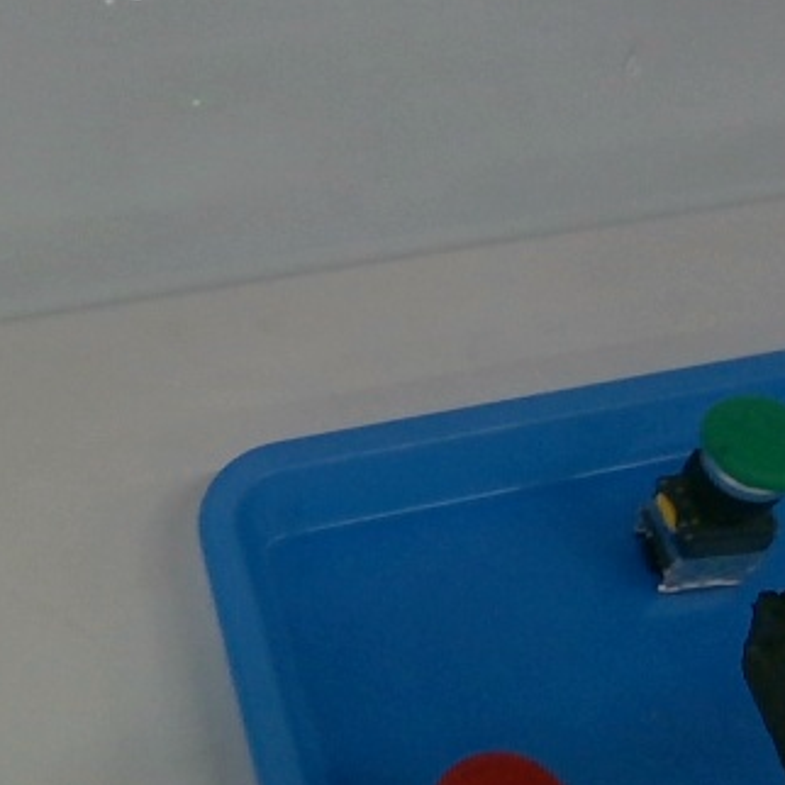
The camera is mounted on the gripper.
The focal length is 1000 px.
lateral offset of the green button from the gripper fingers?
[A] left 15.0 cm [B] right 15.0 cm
[B]

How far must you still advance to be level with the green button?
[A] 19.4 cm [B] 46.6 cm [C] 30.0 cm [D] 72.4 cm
[A]

